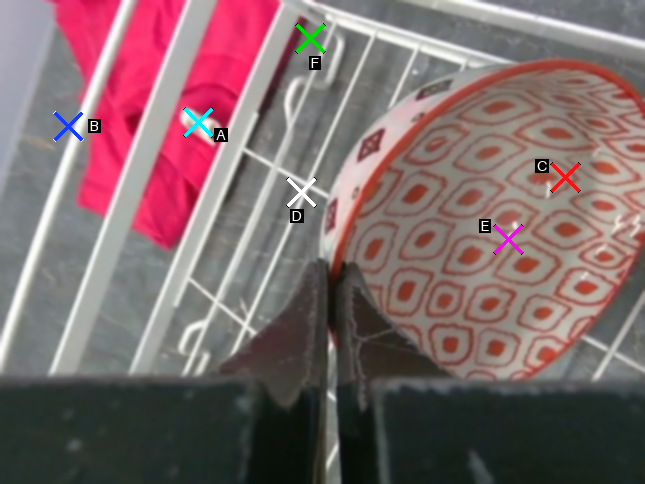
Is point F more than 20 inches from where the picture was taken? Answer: Nope.
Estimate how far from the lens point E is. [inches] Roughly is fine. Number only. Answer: 8
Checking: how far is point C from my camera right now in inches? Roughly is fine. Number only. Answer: 7
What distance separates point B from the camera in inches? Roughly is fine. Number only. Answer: 19
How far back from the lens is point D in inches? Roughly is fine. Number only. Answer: 13
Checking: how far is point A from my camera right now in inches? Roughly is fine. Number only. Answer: 13
